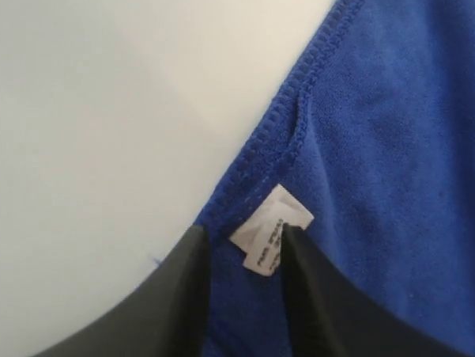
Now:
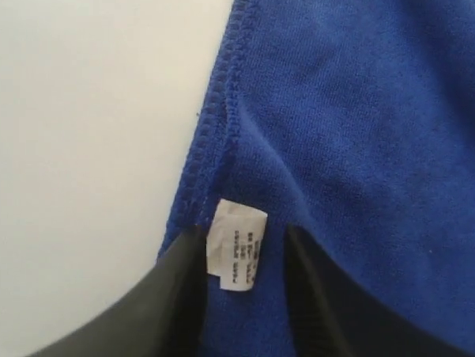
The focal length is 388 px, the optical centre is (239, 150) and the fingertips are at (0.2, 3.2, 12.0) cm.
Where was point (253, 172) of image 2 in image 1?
[302, 170]
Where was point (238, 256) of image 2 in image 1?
[272, 242]
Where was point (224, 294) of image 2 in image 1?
[244, 272]
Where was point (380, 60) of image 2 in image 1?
[420, 118]
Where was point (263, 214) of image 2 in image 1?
[309, 213]
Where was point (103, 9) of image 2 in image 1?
out of view
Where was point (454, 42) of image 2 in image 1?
out of view
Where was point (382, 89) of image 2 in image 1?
[414, 143]
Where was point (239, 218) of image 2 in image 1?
[287, 208]
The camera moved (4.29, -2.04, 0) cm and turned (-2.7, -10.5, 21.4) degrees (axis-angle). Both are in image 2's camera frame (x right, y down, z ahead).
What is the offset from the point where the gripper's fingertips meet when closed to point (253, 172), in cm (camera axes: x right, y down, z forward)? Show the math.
Same point in image 1: (302, 170)
Lens distortion: small
Without the rotation = (302, 170) rotated by (2.7, 10.5, -21.4) degrees = (376, 113)
Parallax in x = 376 - 253 = 123 px
Pixels from centre = 376 - 239 = 137 px
Depth = (focal length × move right - pixels from centre × move ahead) / parallax = (388 × 4.29 - 137 × 0) / 123 = (1664.52 - 0) / 123 = 1664.52 / 123 = 13.5 cm
Right of the camera = (x - centre x) × depth / focal length = (253 - 239) × 13.5 / 388 = 0.5 cm
Down from the camera = (y - centre y) × depth / focal length = (172 - 150) × 13.5 / 388 = 0.8 cm
From the fingertips = (right, down, depth) - fingertips = (0.5, 0.8, 13.5) - (0.2, 3.2, 12.0) = (0.3, -2.4, 1.5) cm
Is that point where the fingertips would close? no
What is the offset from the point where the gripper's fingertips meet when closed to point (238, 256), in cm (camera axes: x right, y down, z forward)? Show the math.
Same point in image 1: (272, 242)
Lens distortion: small
Without the rotation = (272, 242) rotated by (2.7, 10.5, -21.4) degrees = (373, 194)
Parallax in x = 373 - 238 = 135 px
Pixels from centre = 373 - 239 = 134 px
Depth = (focal length × move right - pixels from centre × move ahead) / parallax = (388 × 4.29 - 134 × 0) / 135 = (1664.52 - 0) / 135 = 1664.52 / 135 = 12.3 cm
Right of the camera = (x - centre x) × depth / focal length = (238 - 239) × 12.3 / 388 = 0.0 cm
Down from the camera = (y - centre y) × depth / focal length = (256 - 150) × 12.3 / 388 = 3.4 cm
From the fingertips = (right, down, depth) - fingertips = (0.0, 3.4, 12.3) - (0.2, 3.2, 12.0) = (-0.2, 0.2, 0.3) cm
Is that point where the fingertips would close? yes
